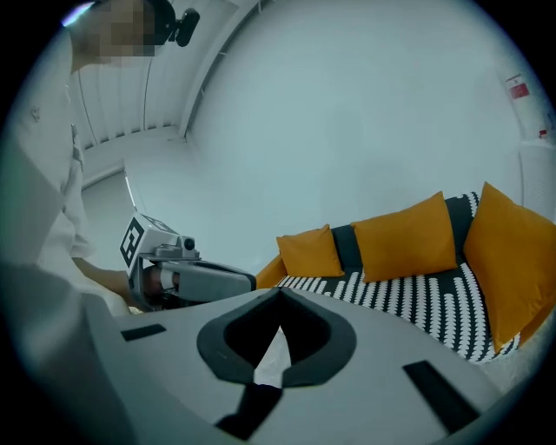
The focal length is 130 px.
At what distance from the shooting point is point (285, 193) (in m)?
1.10

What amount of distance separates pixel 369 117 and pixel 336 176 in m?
0.41

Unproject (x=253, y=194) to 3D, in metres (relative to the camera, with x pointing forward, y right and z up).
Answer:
(1.341, -0.282, 0.312)

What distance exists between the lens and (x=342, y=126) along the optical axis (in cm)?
64.3

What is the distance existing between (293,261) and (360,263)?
0.52 m

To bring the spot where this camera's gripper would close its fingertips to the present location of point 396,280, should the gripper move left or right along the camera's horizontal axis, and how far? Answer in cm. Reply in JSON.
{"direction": "right", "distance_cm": 64.2}

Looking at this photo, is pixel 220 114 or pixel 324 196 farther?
pixel 220 114

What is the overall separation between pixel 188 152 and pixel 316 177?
200.8 cm

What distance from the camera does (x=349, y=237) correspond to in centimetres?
83.6

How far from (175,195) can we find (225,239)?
910 mm

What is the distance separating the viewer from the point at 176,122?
141.2 cm

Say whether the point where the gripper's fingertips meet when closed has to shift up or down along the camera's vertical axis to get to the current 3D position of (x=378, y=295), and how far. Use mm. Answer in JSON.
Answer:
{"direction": "down", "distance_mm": 318}

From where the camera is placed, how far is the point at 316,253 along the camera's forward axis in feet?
2.93

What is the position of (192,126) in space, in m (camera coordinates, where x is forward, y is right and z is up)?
(1.577, -1.400, 1.559)

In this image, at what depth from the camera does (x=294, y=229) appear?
1.20 meters

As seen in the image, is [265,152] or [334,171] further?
[265,152]

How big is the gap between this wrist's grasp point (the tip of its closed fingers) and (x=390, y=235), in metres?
0.71

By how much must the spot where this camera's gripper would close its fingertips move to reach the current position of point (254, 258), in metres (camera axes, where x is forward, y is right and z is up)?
(1.710, -0.351, -0.440)

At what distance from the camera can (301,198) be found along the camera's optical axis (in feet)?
3.38

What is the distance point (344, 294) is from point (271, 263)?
2.386 feet

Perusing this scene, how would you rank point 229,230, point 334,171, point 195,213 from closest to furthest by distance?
point 334,171, point 195,213, point 229,230

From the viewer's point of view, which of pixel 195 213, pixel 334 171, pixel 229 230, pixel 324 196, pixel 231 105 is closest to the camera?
pixel 334 171

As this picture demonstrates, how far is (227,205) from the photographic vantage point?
1.77 m

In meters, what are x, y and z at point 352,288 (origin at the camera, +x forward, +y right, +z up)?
(0.680, 0.431, -0.389)

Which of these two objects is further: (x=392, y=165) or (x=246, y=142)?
(x=246, y=142)

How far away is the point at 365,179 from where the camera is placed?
69.7 centimetres

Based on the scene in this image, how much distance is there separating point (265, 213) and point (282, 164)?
525 millimetres
